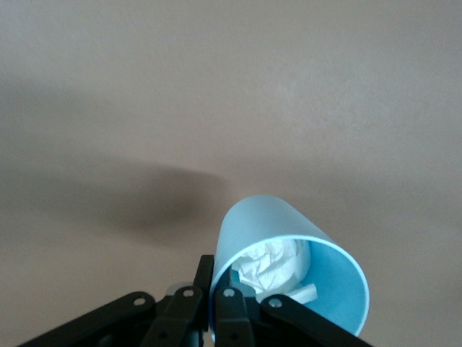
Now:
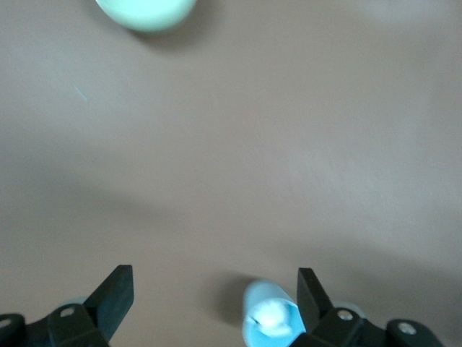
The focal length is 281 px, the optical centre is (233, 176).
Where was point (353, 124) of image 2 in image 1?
out of view
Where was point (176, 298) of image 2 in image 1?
[151, 270]
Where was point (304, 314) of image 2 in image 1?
on the gripper
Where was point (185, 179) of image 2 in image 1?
[134, 96]
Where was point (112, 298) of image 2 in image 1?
on the gripper
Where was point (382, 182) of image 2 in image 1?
[436, 75]
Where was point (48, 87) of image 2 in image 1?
out of view
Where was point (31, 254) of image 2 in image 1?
out of view
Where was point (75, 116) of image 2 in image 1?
out of view
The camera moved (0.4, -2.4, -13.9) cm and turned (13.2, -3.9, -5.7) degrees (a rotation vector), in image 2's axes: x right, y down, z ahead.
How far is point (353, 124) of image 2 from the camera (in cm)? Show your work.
In image 1: out of view, so can't triangulate
Estimated depth ≈ 40.8 cm
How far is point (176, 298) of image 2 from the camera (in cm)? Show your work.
In image 1: (151, 270)
Lens distortion: small
Corrected for the turn = (151, 270) rotated by (-13.2, 3.9, 5.7) degrees = (151, 338)
Shift in y = 338 - 298 = 40 px
Pixels from centre = 338 - 176 = 162 px
Depth = (focal length · move down - pixels from centre · move ahead) / shift = (281 · (-2.4) - 162 · (-13.9)) / 40 = (-674.4 - (-2251.8)) / 40 = 1577.4 / 40 = 39.4 cm
